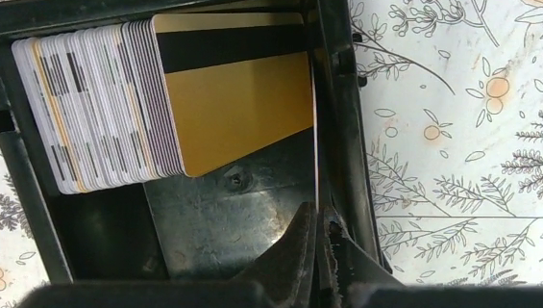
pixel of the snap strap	Can't see any snap strap
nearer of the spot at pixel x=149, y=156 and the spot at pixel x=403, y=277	spot at pixel x=149, y=156
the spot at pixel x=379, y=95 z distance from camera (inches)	8
